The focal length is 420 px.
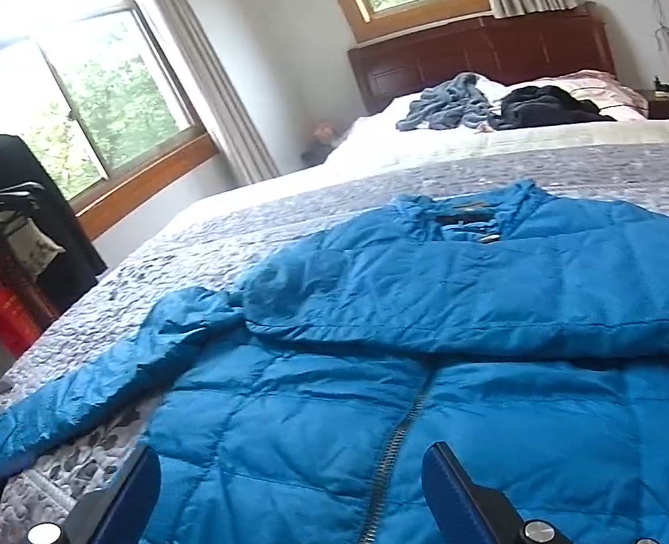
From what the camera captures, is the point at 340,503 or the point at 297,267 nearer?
the point at 340,503

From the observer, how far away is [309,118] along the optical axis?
335.9 centimetres

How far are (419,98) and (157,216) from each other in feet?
5.754

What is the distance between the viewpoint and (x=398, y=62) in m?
2.780

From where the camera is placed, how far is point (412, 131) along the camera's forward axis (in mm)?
2364

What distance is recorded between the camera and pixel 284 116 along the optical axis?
9.964ft

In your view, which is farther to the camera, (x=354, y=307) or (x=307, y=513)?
(x=354, y=307)

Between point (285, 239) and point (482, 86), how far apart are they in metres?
2.311

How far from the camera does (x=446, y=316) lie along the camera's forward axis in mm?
303

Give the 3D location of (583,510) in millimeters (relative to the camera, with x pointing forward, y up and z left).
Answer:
(138, -98, -115)

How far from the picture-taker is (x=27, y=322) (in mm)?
1103

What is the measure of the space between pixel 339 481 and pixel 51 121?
2.111m

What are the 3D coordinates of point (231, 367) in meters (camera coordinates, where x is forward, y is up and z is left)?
(0.344, -0.081, 0.089)

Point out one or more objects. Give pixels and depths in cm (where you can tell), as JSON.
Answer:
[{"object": "dark wooden headboard", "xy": [482, 51], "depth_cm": 247.5}, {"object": "blue quilted puffer jacket", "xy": [427, 439]}]

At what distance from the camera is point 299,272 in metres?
0.429

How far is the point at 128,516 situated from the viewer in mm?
83

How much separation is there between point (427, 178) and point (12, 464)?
0.703 metres
